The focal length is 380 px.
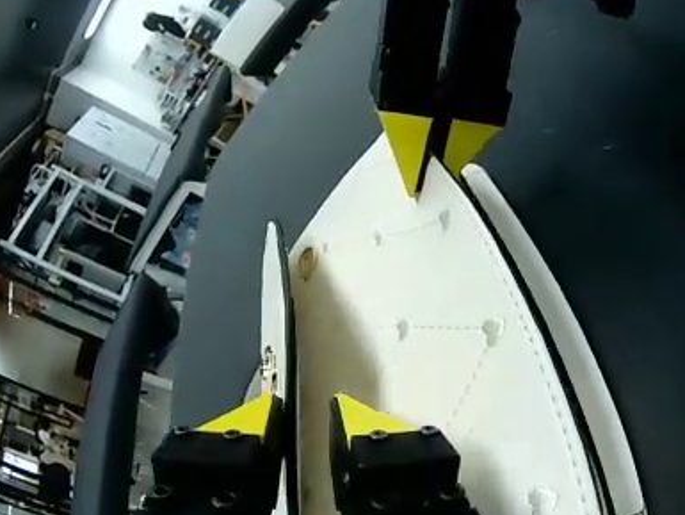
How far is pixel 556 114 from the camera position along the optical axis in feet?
0.56

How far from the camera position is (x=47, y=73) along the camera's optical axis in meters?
3.88

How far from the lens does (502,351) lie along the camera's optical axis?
0.332ft

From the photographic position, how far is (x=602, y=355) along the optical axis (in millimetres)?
114

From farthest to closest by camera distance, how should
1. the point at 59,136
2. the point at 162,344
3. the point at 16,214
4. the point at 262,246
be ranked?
the point at 59,136 → the point at 16,214 → the point at 162,344 → the point at 262,246

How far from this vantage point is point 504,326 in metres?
0.10

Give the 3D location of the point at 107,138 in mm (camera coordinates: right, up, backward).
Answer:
(-3009, 1588, -4035)

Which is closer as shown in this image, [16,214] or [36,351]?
[16,214]

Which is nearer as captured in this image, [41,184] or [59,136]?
[41,184]

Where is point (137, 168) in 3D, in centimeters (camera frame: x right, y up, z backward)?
(-253.5, 113.9, -413.0)

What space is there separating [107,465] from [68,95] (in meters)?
5.67

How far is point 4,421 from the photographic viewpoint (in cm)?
306.8

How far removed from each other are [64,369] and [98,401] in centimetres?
411.6

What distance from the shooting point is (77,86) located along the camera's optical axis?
13.233ft

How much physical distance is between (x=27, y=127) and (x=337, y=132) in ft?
19.82

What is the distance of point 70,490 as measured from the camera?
1056 mm

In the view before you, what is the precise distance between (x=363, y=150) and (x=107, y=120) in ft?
17.68

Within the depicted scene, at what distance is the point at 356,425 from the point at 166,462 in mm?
48

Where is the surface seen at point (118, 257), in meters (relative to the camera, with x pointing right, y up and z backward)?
(-2.337, 0.010, -3.452)

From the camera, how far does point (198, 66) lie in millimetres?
4548

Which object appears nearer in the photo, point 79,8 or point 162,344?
point 162,344

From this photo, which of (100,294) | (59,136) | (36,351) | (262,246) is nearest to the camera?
(262,246)

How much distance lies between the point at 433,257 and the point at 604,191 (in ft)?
0.29
